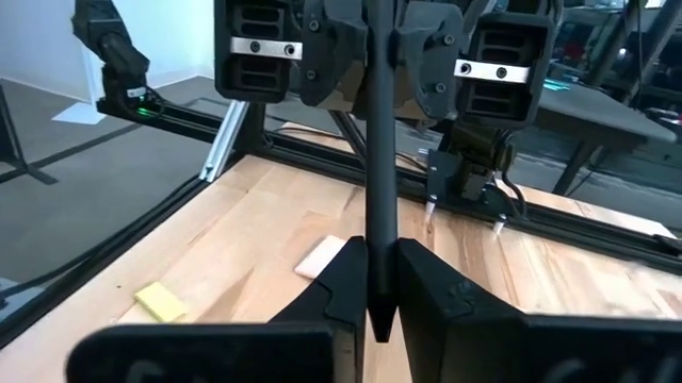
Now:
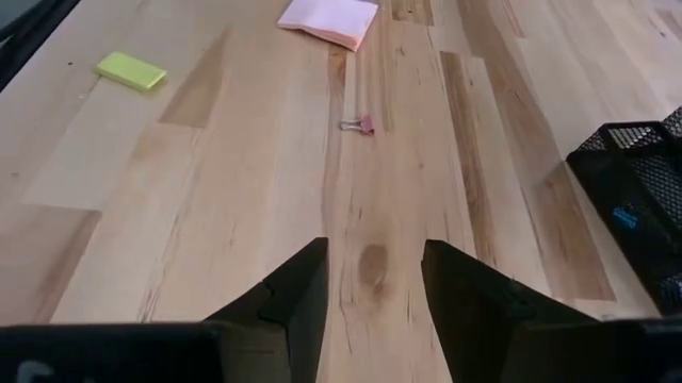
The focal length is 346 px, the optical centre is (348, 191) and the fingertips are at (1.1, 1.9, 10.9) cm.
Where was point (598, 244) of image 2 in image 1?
out of view
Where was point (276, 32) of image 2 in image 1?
[292, 278]
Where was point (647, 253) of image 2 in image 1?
out of view
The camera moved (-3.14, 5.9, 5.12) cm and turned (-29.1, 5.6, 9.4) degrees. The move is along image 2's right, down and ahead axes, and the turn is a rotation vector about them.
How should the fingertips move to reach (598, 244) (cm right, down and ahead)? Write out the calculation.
Same point in image 1: out of view, so can't triangulate
Estimated depth ≈ 23.3 cm
Right of the camera ≈ 17.0 cm
Down from the camera ≈ 3.6 cm
From the fingertips = (right, down, depth) - fingertips = (17.0, 3.6, 23.3) - (1.1, 1.9, 10.9) = (15.9, 1.7, 12.4) cm
Is that point where the fingertips would close? no
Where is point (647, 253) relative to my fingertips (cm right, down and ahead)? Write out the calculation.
Same point in image 1: out of view, so can't triangulate
Estimated depth ≈ 22.2 cm
Right of the camera ≈ 19.4 cm
Down from the camera ≈ 4.0 cm
From the fingertips = (right, down, depth) - fingertips = (19.4, 4.0, 22.2) - (1.1, 1.9, 10.9) = (18.3, 2.1, 11.3) cm
Is that point where the fingertips would close? no
